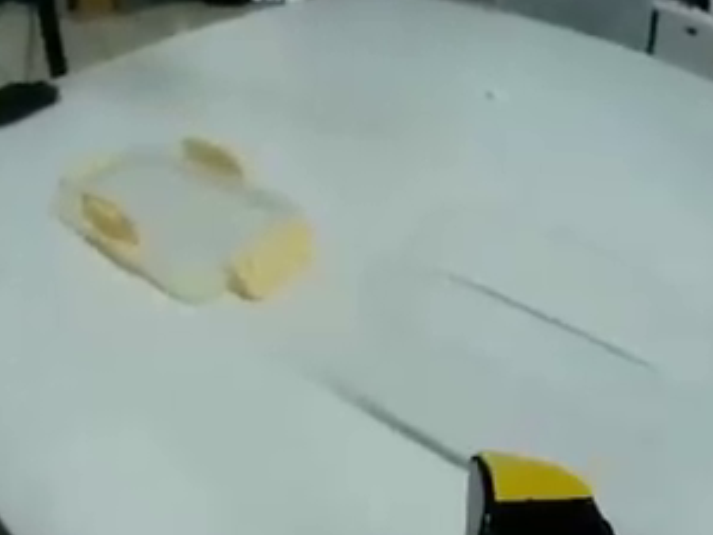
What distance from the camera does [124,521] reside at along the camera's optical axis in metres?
0.165

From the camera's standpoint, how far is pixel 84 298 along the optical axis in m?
0.256

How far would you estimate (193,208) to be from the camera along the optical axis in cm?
33.3

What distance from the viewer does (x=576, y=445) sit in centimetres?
21.5

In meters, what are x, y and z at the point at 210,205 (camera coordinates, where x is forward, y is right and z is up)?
(0.337, -0.101, 0.043)

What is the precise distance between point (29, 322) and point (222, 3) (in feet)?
16.740

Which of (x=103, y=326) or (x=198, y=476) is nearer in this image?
(x=198, y=476)

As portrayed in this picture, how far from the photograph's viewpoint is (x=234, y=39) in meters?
0.698

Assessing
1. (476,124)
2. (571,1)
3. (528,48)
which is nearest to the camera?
(476,124)

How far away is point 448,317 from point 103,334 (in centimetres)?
18.5

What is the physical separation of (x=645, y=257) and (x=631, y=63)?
0.679 m

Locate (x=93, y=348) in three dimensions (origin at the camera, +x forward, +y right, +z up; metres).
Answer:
(0.230, -0.132, -0.044)

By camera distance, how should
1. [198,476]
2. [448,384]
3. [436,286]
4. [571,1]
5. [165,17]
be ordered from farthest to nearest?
[165,17] → [571,1] → [436,286] → [448,384] → [198,476]

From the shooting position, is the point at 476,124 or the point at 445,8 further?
the point at 445,8

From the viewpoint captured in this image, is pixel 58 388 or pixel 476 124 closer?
pixel 58 388

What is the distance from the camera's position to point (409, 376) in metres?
0.242

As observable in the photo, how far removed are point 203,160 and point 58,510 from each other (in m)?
0.271

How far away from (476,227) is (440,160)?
0.096 meters

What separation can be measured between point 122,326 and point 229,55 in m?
0.500

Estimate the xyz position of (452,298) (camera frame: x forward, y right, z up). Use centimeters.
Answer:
(28.7, 5.6, -1.8)

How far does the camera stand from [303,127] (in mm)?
449

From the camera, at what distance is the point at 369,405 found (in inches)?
8.93

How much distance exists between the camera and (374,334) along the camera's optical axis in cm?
26.2
